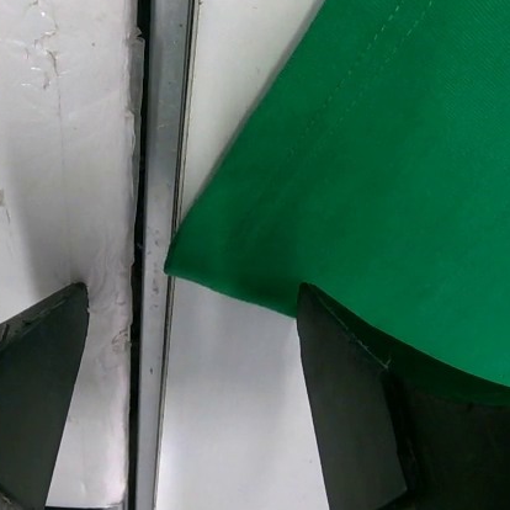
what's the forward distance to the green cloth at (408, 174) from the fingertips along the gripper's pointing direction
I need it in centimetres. 1.5 centimeters.
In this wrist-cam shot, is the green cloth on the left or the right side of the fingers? Right.
